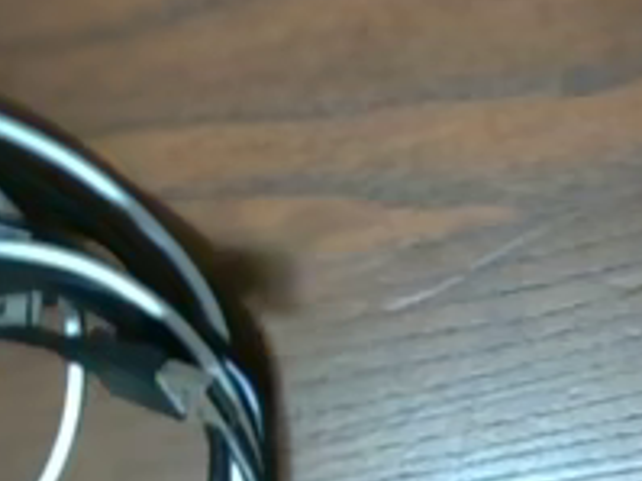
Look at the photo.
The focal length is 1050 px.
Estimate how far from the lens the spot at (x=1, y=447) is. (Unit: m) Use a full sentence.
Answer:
Relative to the camera, the spot at (x=1, y=447) sits at a depth of 0.252 m.
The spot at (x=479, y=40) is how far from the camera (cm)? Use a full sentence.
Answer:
The distance from the camera to the spot at (x=479, y=40) is 20.6 cm.
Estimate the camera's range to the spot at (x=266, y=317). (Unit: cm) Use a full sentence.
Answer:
The depth of the spot at (x=266, y=317) is 22.8 cm.
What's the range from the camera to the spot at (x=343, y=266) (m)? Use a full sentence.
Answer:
The distance from the camera to the spot at (x=343, y=266) is 0.221 m.
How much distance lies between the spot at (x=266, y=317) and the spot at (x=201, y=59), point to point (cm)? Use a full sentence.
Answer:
A straight line from the spot at (x=266, y=317) to the spot at (x=201, y=59) would be 5.3 cm long.
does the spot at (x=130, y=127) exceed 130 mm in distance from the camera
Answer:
yep
